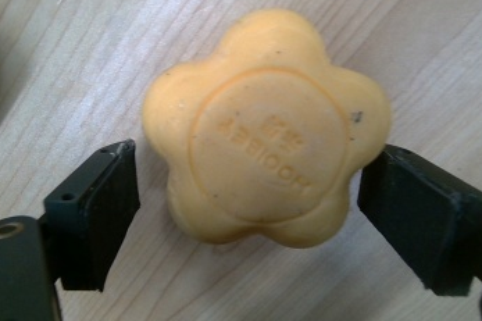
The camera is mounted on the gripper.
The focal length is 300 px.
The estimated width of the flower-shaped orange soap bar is 0.053 m.
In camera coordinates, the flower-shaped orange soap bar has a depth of 0.063 m.
